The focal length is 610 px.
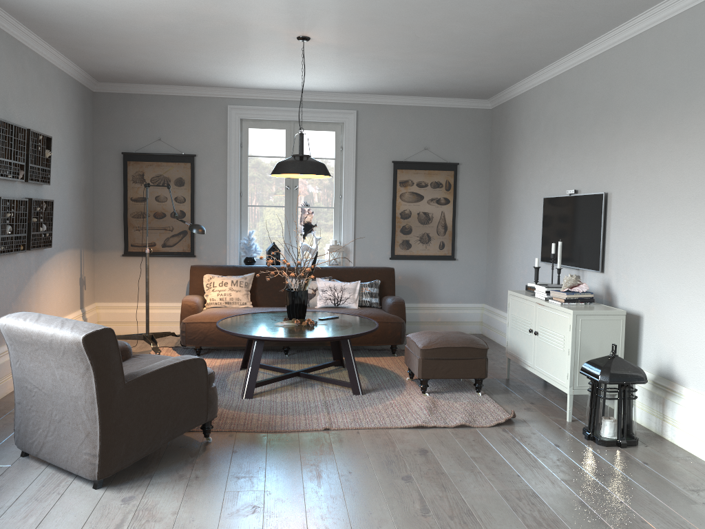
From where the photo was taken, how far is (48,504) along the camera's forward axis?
2800 mm

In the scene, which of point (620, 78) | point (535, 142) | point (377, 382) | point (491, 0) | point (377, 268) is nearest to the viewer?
point (491, 0)

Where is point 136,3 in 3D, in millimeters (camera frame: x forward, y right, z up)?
(4063, -1436, 1712)

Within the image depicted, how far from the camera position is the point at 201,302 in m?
5.97

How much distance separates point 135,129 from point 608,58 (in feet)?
15.7

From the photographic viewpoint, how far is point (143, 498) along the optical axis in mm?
2880

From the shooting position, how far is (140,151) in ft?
22.0

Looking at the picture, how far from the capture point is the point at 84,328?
2.90m

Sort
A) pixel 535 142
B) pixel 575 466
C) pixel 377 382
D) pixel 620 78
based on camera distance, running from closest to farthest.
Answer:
pixel 575 466
pixel 620 78
pixel 377 382
pixel 535 142

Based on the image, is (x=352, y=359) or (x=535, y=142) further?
(x=535, y=142)

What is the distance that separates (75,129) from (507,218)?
454 cm

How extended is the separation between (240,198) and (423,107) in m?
2.35

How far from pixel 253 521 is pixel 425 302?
4754 mm

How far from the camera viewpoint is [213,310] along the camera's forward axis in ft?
19.0

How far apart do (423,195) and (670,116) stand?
3.41 m

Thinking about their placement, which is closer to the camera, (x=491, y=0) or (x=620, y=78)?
(x=491, y=0)

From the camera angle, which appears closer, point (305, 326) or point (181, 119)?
point (305, 326)

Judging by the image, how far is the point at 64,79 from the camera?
571 centimetres

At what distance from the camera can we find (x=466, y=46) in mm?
4919

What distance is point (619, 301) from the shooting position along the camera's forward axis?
4.43 meters

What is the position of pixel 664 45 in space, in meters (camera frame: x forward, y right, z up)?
(3.95, 2.02, 1.39)

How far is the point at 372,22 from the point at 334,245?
2.95 m

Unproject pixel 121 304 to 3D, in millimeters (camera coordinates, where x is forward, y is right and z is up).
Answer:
(6777, -2564, -491)
